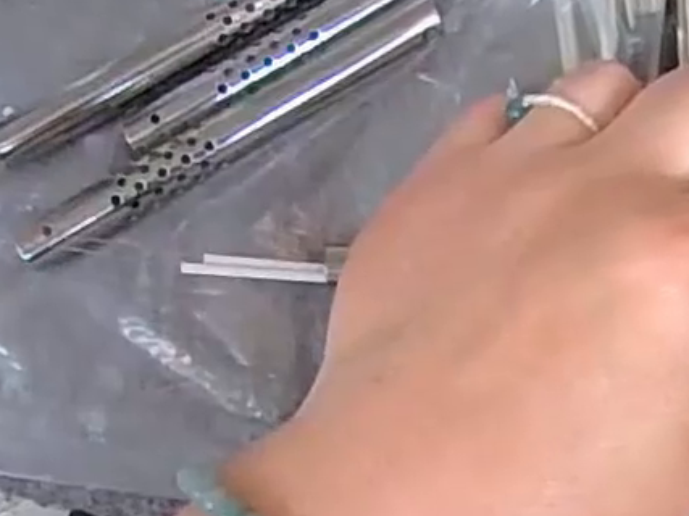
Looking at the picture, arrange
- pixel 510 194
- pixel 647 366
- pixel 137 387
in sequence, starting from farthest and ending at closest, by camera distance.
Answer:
pixel 137 387 → pixel 510 194 → pixel 647 366

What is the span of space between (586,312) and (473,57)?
8.4cm

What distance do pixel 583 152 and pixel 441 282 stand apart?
0.126 ft

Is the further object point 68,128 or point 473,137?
point 68,128

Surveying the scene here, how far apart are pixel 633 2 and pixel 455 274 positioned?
0.311 ft

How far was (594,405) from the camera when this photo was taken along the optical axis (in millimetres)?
159

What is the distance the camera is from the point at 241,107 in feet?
0.719

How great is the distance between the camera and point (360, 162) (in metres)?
0.225

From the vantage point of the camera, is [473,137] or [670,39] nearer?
[473,137]

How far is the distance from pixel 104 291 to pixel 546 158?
3.98 inches

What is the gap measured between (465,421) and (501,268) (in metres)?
0.028

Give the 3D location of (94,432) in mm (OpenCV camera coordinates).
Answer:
(-56, 39, 214)

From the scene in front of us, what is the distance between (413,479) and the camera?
162mm

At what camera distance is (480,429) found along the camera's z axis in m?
0.161

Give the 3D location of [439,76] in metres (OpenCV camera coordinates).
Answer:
(0.022, -0.043, 0.225)

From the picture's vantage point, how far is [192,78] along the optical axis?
22.7 centimetres

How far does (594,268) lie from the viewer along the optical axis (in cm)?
16.5

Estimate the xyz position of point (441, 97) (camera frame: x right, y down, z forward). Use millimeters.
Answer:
(23, -38, 225)

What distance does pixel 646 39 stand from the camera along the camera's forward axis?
22.1cm

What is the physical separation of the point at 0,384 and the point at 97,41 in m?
0.086

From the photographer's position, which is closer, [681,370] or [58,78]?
[681,370]

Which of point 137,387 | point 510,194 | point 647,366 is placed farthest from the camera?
point 137,387

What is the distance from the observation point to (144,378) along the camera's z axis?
215 millimetres
